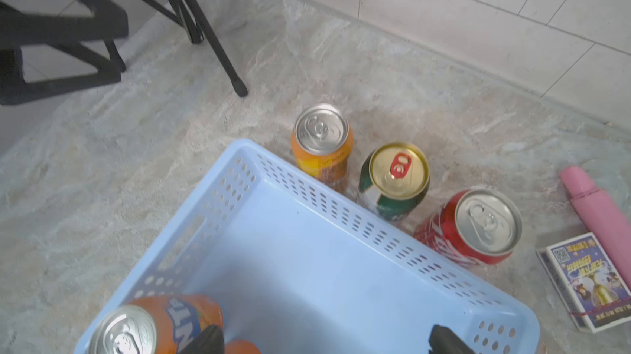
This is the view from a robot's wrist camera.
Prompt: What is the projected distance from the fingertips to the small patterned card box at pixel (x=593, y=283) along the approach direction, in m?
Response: 0.146 metres or so.

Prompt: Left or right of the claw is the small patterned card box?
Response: Right, as far as I can tell.

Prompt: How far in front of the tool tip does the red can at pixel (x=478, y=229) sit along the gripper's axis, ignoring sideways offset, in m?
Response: 0.116 metres forward.

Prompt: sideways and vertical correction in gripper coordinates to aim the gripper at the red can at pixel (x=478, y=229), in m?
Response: In the gripper's frame, pointing the fingers straight at the red can at pixel (x=478, y=229) calls for a shift of 0.128 metres to the right and 0.032 metres down.

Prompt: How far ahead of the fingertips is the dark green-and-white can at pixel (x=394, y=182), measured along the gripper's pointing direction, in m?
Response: About 0.148 metres.

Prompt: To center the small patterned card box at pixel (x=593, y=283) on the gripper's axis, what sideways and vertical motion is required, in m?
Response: Shift 0.295 metres to the right and 0.117 metres down.

